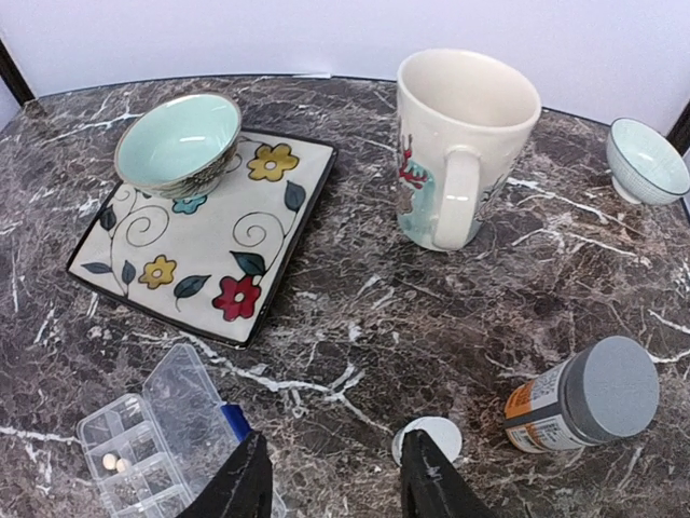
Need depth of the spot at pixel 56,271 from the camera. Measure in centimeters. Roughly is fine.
about 31 centimetres
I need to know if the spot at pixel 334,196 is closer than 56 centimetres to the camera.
yep
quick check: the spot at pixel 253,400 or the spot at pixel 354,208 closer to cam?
the spot at pixel 253,400
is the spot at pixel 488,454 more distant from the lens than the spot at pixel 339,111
nope
